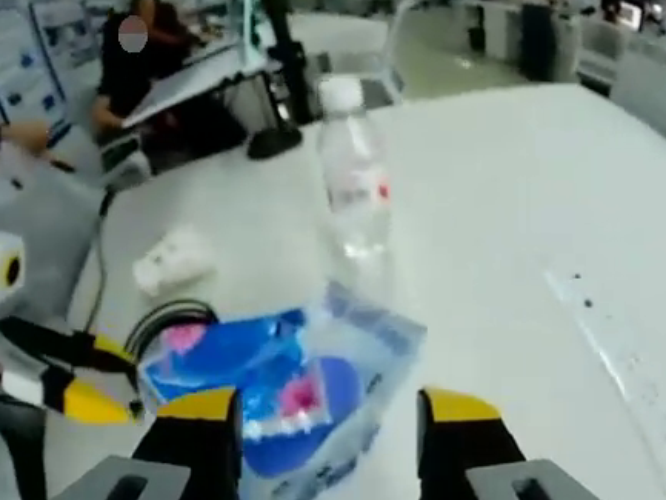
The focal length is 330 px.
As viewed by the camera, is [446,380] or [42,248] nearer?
[446,380]

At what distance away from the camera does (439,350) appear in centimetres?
24.6

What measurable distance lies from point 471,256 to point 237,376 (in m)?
0.241

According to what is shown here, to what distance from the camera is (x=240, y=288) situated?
0.329m

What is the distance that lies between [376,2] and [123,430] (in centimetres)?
519.7

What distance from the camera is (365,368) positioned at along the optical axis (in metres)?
0.238

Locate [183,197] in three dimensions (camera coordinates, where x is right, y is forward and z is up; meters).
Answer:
(-0.240, 0.484, 0.084)

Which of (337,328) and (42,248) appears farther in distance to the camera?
(42,248)

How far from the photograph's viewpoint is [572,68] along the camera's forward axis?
1704 mm

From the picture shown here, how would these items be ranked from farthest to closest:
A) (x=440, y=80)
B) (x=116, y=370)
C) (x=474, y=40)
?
(x=474, y=40), (x=440, y=80), (x=116, y=370)

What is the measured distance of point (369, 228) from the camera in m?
0.295

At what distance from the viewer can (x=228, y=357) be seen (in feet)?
0.738

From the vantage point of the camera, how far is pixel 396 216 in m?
0.366

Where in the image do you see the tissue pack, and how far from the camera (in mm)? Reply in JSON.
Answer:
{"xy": [274, 400], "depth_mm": 217}

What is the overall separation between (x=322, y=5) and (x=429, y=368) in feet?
17.285

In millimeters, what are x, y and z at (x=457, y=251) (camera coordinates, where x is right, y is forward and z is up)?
(126, 314, -2)

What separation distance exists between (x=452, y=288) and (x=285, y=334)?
0.519ft

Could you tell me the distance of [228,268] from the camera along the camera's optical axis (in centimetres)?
35.3

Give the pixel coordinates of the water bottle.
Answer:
(354, 185)
